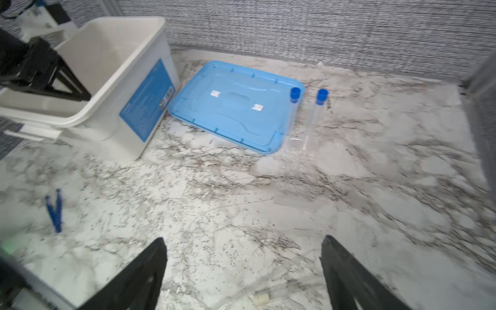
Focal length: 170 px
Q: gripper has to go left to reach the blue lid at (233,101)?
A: yes
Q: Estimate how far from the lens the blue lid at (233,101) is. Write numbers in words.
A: four hundred eighty-eight millimetres
